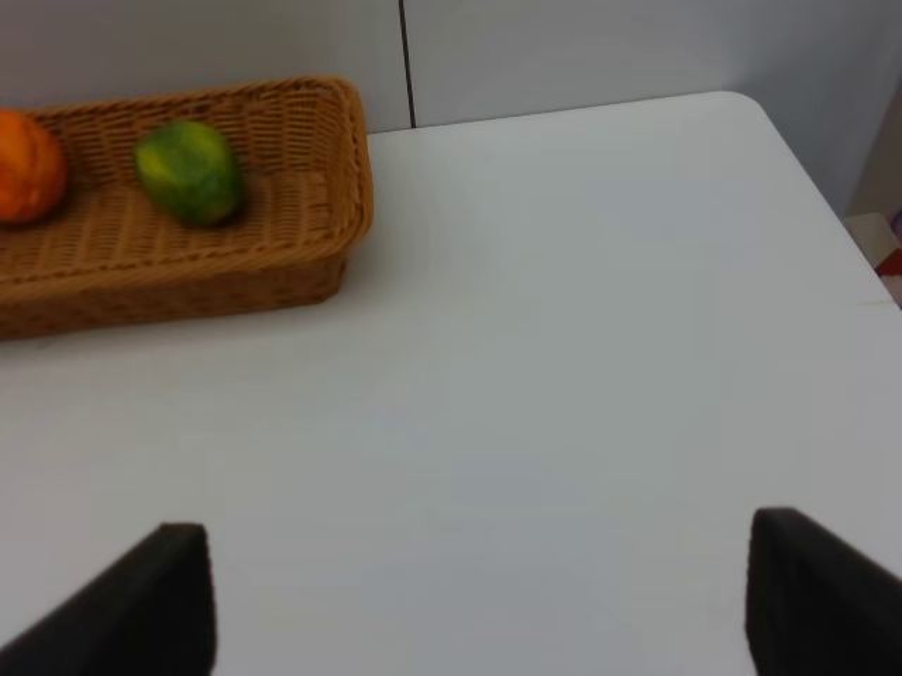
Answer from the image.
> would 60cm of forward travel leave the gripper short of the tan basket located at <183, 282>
no
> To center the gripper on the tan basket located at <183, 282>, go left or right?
left
